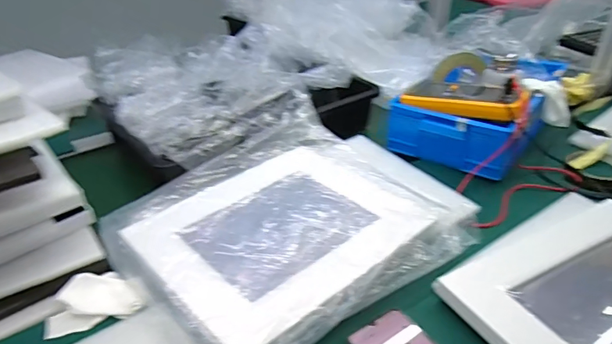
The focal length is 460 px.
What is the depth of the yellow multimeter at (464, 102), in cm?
69.7
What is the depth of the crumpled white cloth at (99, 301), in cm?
50.9
